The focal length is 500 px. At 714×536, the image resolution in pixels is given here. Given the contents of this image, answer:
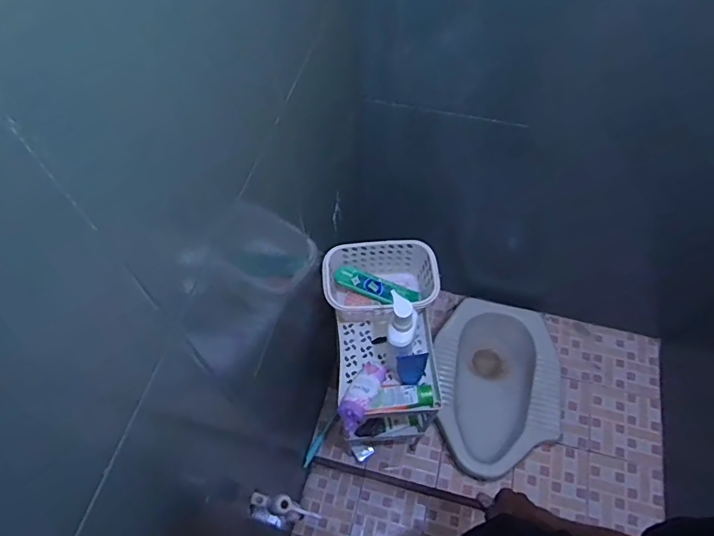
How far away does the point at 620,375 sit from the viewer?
61.04 inches

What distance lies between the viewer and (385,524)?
1495mm

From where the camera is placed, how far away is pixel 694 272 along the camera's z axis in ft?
4.934

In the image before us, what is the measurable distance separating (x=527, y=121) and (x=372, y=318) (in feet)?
2.694

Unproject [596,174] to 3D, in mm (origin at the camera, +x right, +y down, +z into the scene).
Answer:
(714, -280, 1480)

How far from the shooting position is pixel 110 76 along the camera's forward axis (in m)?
0.945

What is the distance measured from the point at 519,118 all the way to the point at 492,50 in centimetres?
22.2

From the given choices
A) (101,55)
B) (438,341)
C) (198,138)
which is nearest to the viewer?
(101,55)

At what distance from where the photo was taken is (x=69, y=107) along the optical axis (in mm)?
922

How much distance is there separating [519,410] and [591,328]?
0.400 m

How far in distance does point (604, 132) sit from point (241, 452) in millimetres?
1359

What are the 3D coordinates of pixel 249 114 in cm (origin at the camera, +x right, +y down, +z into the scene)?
(-22.5, -32.2, 104.2)

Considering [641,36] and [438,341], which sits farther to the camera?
[438,341]

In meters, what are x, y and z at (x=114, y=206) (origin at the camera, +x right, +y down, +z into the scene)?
(-0.489, -0.124, 1.001)

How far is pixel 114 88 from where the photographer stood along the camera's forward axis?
0.954 meters

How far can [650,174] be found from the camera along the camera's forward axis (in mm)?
1368

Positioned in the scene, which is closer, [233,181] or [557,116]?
[233,181]

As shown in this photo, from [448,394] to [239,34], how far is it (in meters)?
1.085

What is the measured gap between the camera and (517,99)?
1456mm

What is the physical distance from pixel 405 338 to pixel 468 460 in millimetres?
711

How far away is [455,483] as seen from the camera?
1423mm

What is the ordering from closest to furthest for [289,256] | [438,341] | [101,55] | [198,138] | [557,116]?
[101,55] → [198,138] → [289,256] → [557,116] → [438,341]

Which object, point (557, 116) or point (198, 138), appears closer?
point (198, 138)
